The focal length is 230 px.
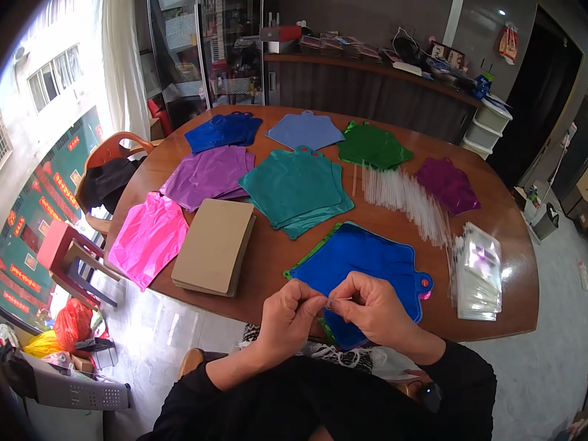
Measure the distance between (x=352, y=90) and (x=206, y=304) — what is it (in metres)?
1.368

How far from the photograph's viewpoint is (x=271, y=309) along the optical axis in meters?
0.241

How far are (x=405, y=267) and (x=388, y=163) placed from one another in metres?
0.318

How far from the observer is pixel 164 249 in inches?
16.56

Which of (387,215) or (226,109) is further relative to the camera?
(226,109)

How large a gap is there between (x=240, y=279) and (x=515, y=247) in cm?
78.7

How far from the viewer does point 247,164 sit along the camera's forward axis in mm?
574

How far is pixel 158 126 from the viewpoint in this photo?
4.874 feet

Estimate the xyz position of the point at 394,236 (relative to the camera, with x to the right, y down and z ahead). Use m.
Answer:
(0.212, 0.034, 0.444)

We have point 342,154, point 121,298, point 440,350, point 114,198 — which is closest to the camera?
point 440,350

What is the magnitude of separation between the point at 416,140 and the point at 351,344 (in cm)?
69.0

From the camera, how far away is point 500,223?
0.454m

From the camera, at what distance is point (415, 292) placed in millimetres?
367

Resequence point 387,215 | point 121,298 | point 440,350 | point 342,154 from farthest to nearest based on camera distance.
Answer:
point 121,298 > point 342,154 > point 387,215 > point 440,350

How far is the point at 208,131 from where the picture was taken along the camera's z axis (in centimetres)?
69.2

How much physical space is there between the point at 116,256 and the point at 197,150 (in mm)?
385

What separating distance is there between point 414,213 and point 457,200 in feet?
0.605

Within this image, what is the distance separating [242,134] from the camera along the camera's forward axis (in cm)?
66.5

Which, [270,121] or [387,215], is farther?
[270,121]

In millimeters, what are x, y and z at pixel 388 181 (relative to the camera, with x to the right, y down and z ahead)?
(239, -100, 529)

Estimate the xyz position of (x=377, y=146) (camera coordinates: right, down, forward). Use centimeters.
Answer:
(25.5, -23.3, 63.8)

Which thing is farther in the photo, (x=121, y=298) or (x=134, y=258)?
(x=121, y=298)

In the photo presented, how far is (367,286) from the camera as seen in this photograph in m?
0.246
